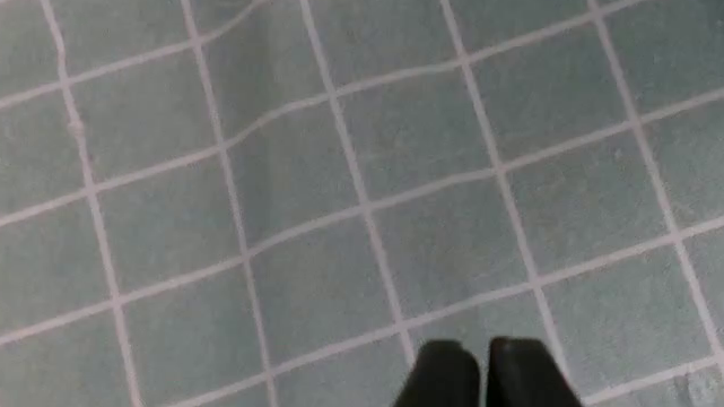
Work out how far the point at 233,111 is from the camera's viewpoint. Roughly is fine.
~0.36 metres
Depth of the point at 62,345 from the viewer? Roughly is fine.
~0.36 metres
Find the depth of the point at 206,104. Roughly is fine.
~0.36 metres
